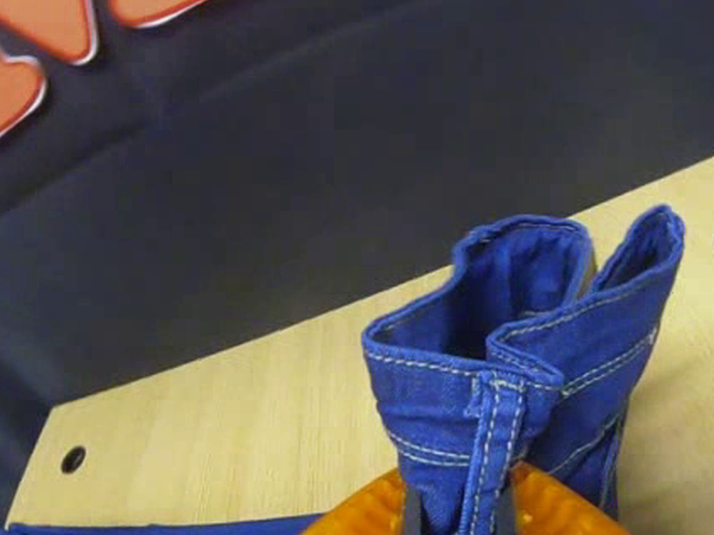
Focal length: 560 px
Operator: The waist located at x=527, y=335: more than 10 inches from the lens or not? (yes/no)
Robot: No.
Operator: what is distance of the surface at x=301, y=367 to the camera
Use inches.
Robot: Depth: 22.6 inches.
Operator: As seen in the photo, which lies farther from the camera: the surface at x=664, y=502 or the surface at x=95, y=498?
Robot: That's the surface at x=95, y=498.
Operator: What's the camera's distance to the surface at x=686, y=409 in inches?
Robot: Its depth is about 12.4 inches.
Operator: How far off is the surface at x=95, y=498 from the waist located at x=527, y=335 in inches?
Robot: The distance is about 24.7 inches.
